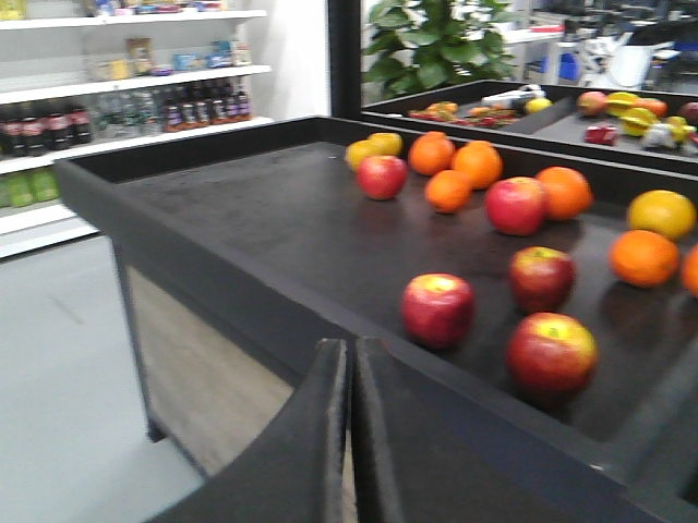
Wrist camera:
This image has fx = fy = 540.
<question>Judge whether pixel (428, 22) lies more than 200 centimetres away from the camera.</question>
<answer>Yes.</answer>
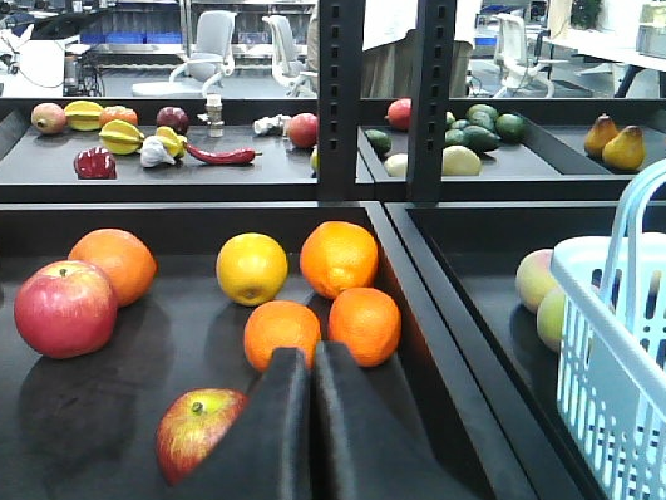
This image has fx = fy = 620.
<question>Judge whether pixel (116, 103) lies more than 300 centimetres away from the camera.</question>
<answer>No.</answer>
